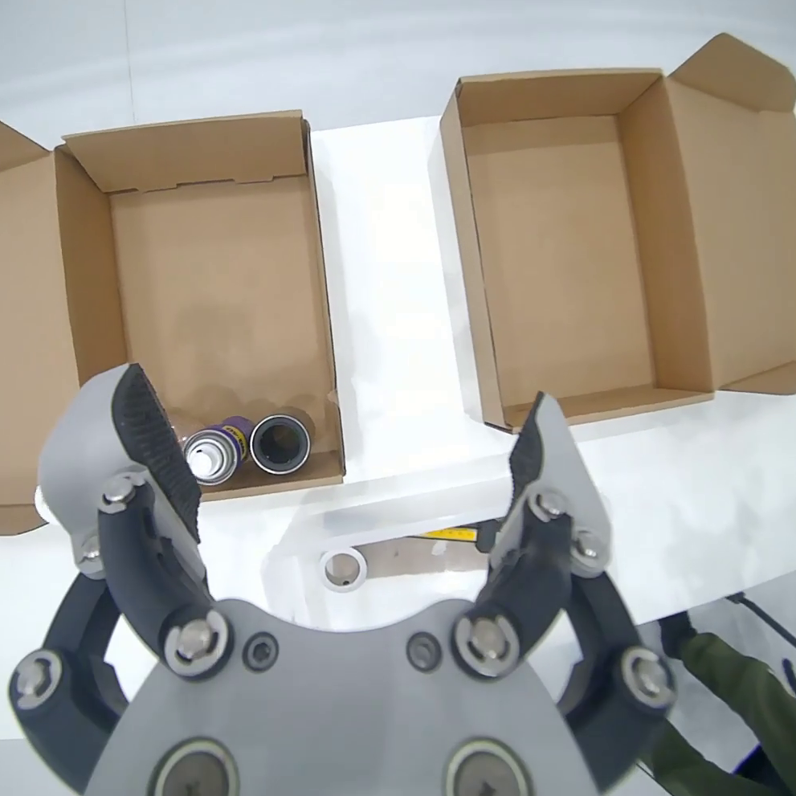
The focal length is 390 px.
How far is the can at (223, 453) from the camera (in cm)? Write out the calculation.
Real size ≈ 4.1 cm
Edge pixels: (212, 426), (232, 474)
Size in pixels = √((232 − 212)² + (474 − 426)²) = 52 px
Distance = focal length × real size ÷ size in pixels = 390 × 4.1 ÷ 52 = 30.7 cm
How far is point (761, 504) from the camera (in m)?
0.432
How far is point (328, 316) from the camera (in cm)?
33.6
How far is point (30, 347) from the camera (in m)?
0.324
